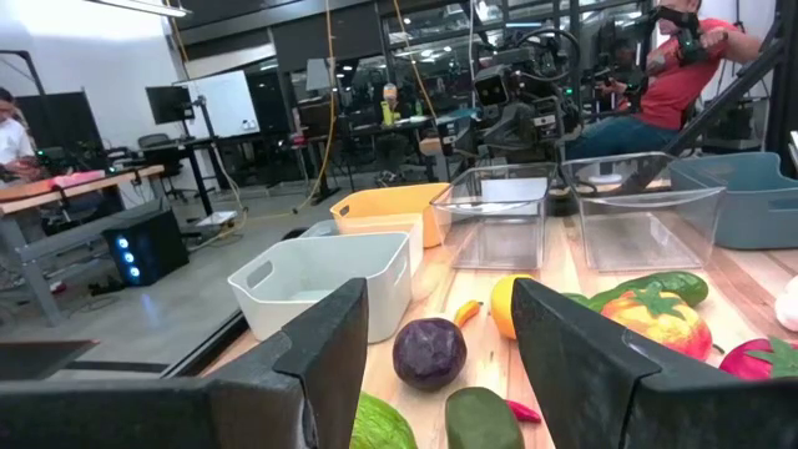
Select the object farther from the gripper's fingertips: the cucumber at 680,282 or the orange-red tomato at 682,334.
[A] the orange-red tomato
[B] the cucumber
B
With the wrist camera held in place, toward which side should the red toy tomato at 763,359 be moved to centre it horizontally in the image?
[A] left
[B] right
A
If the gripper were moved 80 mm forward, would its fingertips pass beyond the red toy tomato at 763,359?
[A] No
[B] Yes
A
